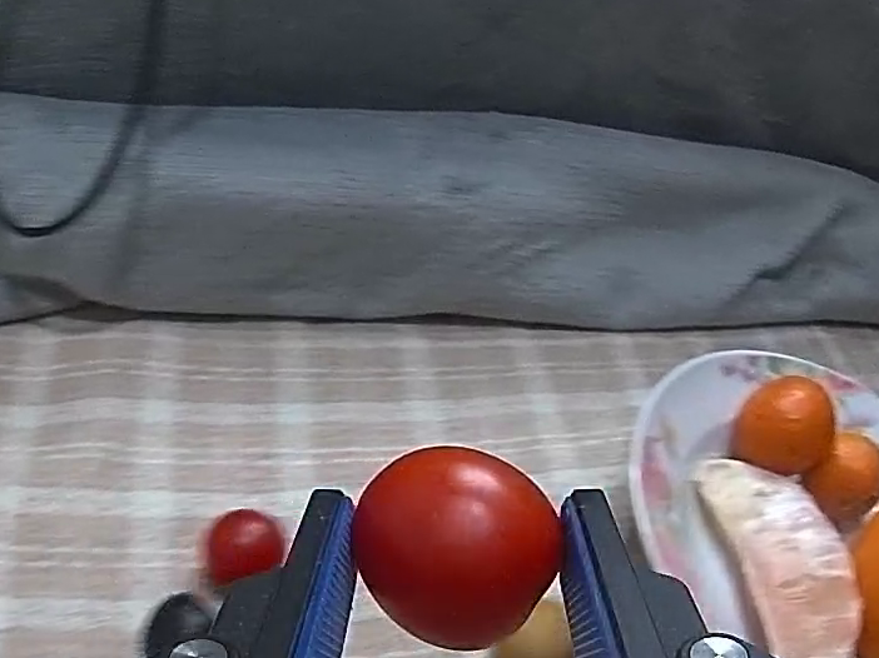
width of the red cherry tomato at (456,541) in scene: 3.1 cm
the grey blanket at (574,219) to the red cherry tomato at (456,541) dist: 24.6 cm
